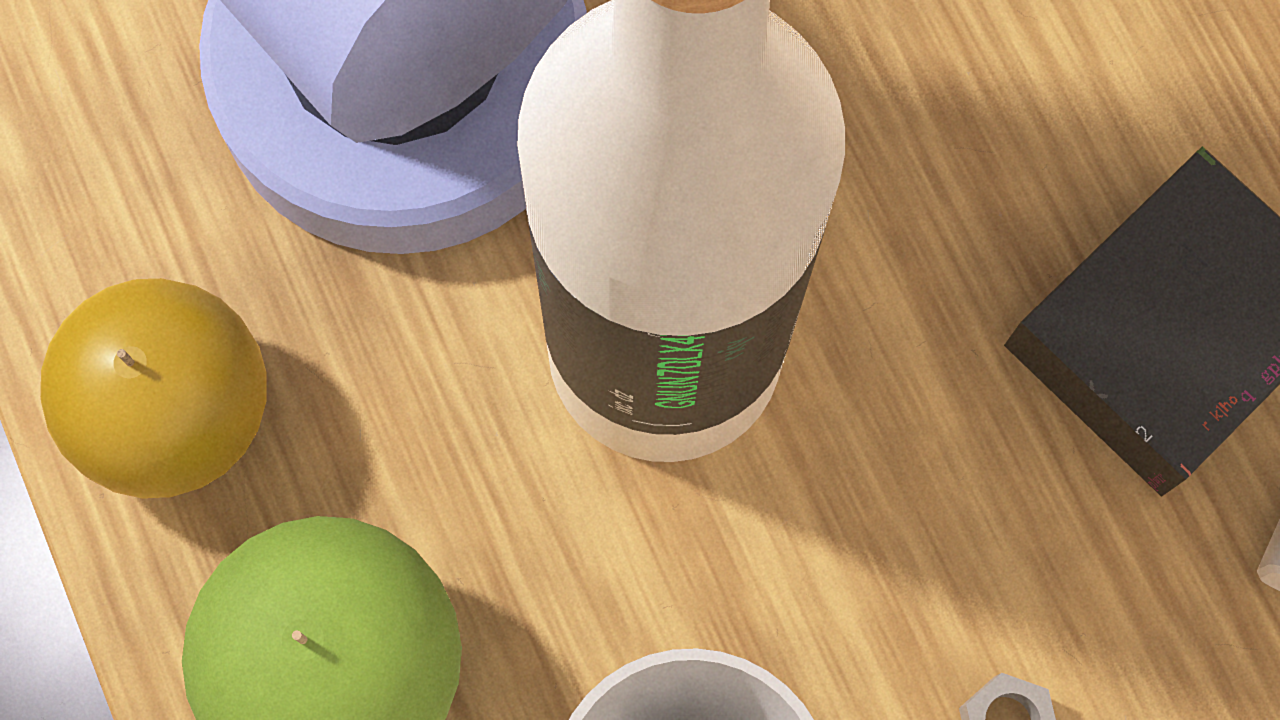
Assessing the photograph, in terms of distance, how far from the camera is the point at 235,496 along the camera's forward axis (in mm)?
614

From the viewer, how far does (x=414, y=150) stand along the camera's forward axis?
607mm

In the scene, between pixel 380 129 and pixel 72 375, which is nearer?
pixel 380 129

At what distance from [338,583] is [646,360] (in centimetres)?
11.2

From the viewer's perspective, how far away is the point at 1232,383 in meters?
0.595

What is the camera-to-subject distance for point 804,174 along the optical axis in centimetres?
42.8

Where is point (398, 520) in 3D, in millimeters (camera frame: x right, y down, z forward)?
(-76, 51, 612)

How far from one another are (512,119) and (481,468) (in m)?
0.111

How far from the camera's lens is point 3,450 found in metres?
1.308

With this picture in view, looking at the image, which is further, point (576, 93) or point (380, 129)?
point (380, 129)

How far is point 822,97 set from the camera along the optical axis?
43.4 centimetres

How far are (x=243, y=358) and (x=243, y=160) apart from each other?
0.070 m

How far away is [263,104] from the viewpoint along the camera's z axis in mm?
611

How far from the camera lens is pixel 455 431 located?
0.620 metres

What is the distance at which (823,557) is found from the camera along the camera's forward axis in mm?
610

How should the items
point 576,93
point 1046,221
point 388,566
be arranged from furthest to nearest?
1. point 1046,221
2. point 388,566
3. point 576,93

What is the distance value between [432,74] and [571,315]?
81 millimetres

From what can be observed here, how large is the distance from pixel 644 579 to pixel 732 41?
0.275 meters

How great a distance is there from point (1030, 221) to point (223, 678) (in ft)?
0.978

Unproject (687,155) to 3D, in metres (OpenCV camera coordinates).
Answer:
(0.010, -0.043, 0.403)

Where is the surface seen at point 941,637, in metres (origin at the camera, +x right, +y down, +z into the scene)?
(0.094, 0.087, 0.604)

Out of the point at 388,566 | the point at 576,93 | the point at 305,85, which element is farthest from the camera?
the point at 388,566

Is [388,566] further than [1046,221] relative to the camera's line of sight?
No
